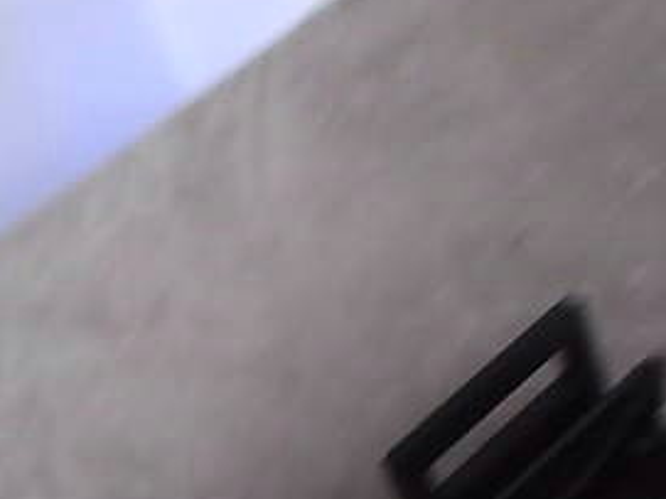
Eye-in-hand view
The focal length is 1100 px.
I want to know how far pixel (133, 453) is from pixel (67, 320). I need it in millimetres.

My estimate is 138 millimetres.

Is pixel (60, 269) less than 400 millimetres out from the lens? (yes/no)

no

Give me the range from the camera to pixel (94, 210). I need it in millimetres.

Its depth is about 794 millimetres.

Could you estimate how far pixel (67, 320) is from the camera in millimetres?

That's 708 millimetres.

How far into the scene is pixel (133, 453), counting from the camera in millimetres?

Around 604 millimetres.

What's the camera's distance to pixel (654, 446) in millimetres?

I'd say 497 millimetres.

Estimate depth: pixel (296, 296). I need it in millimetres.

Pixel (296, 296) sits about 664 millimetres away.

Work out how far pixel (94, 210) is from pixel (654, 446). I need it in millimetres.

They're about 448 millimetres apart.

